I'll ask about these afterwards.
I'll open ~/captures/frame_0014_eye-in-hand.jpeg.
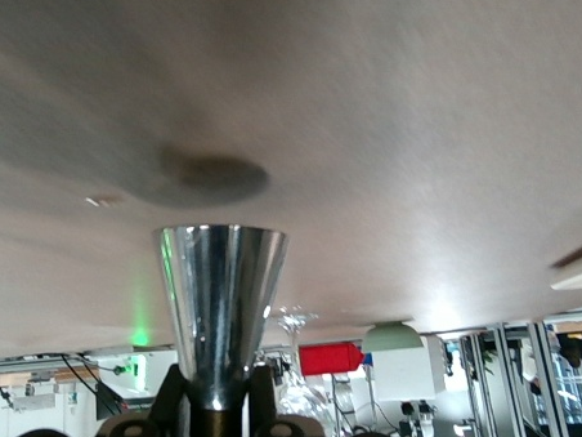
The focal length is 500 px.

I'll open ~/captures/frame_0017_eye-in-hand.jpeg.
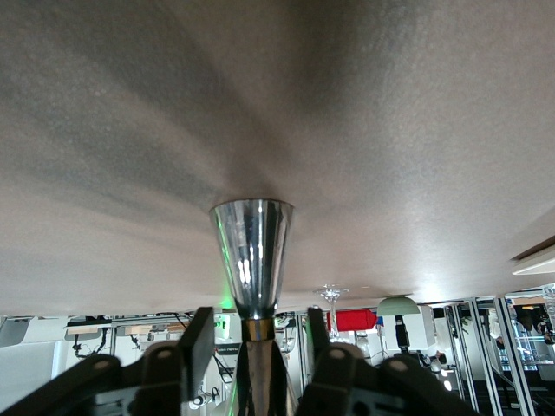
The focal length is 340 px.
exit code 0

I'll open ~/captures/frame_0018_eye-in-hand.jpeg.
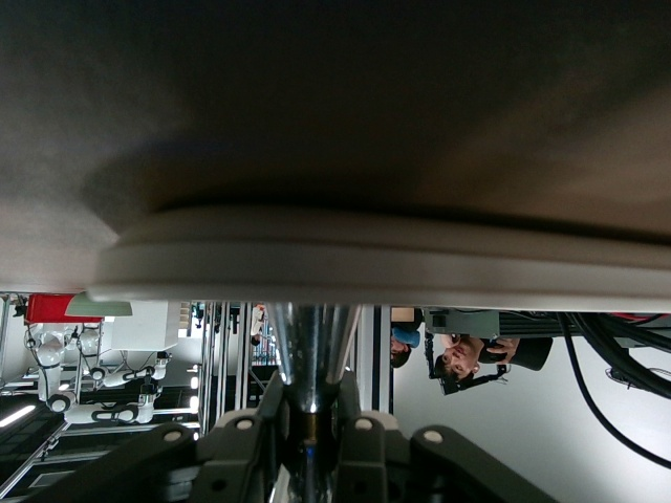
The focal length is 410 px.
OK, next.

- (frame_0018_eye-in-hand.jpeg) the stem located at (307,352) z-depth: 11.1 centimetres
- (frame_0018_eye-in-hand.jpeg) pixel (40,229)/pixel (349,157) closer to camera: pixel (349,157)
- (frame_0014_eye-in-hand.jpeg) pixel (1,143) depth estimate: 10.2 centimetres
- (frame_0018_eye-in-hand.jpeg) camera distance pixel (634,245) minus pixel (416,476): -3.5 centimetres
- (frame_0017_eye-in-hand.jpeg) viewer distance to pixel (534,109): 8.8 centimetres
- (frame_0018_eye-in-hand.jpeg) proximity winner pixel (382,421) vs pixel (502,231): pixel (502,231)
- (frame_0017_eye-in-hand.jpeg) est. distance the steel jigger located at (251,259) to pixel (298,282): 32.7 centimetres
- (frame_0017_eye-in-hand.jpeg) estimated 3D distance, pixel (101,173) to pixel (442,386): 12.4 centimetres
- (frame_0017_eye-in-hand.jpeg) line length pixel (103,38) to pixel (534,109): 10.3 centimetres
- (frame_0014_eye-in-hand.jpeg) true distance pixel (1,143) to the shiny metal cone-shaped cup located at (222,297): 6.1 centimetres
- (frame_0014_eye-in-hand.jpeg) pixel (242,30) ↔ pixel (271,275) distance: 7.0 centimetres
